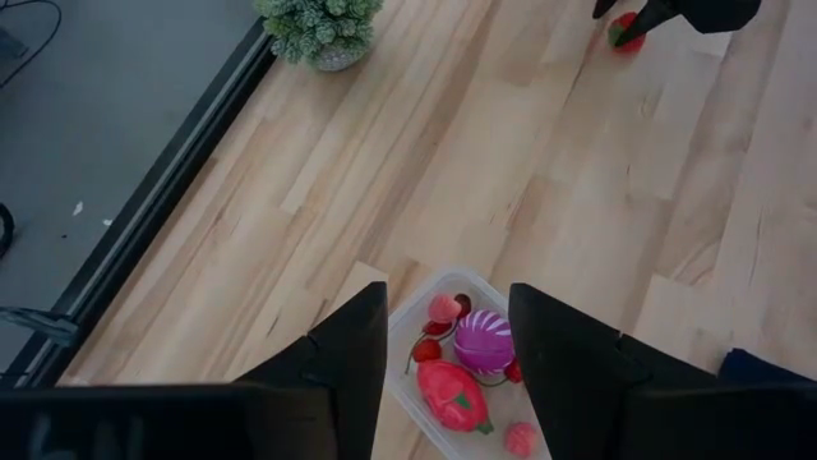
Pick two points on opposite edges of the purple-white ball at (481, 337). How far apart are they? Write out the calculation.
Real size ≈ 5.6 cm
Opposite edges: (476, 309), (489, 376)
Apparent size = √((489 - 476)² + (376 - 309)²) = 68 px
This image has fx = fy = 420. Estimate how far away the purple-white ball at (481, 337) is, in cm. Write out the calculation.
Distance = focal length × real size / apparent size = 420 × 5.6 / 68 = 34.6 cm
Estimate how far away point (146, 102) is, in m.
1.823
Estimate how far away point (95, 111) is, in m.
1.847
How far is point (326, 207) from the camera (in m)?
0.476
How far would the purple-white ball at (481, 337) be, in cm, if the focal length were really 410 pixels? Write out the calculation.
Distance = focal length × real size / apparent size = 410 × 5.6 / 68 = 33.8 cm
